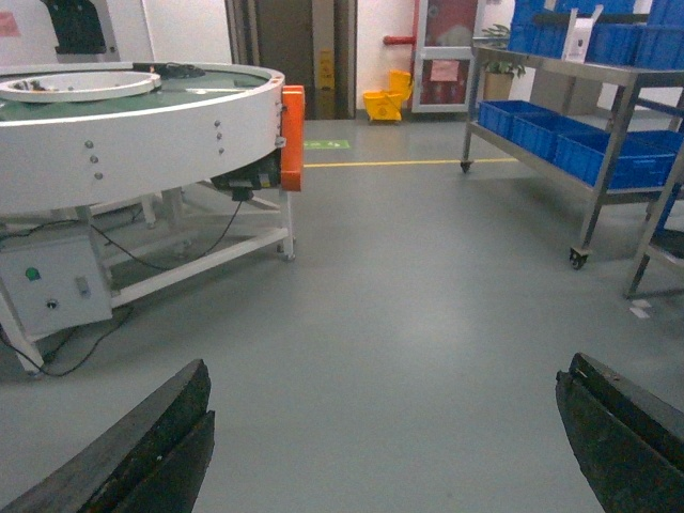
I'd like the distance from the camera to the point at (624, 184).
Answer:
Looks like 1.953 meters.
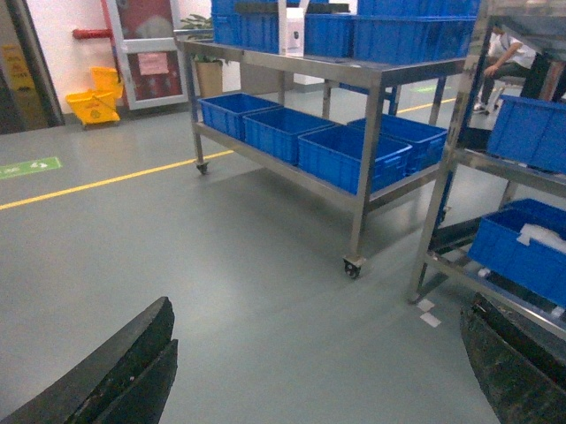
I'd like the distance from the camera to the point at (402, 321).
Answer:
Looks like 1.399 meters.
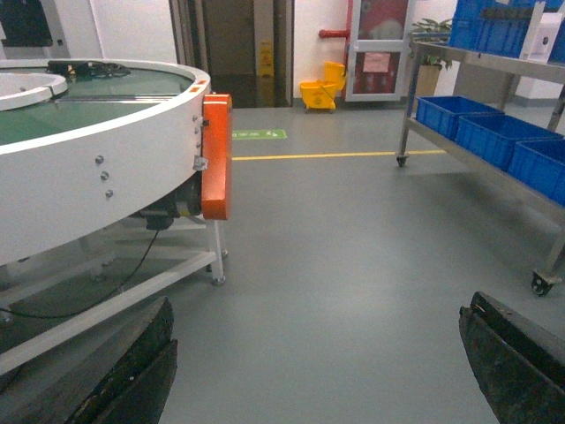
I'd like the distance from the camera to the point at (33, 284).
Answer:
Looks like 1.346 meters.
